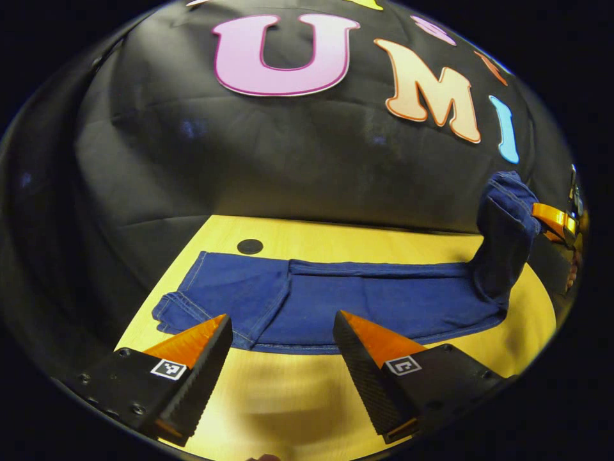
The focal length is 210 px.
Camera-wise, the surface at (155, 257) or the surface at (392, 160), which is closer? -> The surface at (392, 160)
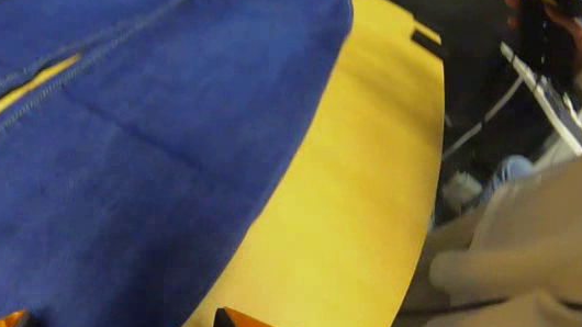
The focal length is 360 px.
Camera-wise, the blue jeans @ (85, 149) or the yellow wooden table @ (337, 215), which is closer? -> The blue jeans
